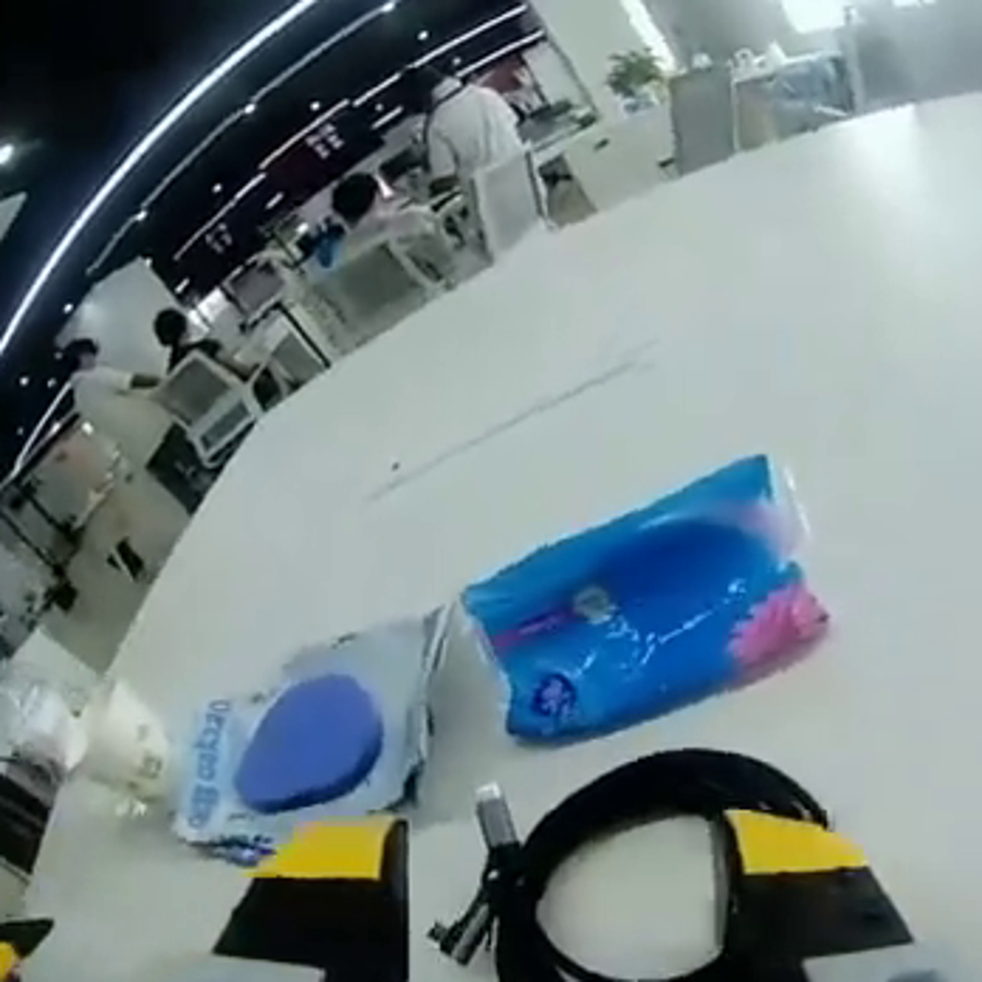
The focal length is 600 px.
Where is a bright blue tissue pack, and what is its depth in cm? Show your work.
Pixel: (675, 599)
Edge pixels: (498, 665), (790, 552)
Size in the image = sqrt((790 - 498)^2 + (665 - 552)^2) = 313 px
Physical size: about 12.3 cm
Depth = focal length * physical size / size in the image = 600 * 12.3 / 313 = 23.6 cm
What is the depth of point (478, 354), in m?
0.60
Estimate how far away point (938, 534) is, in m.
0.20
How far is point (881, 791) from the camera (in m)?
0.15
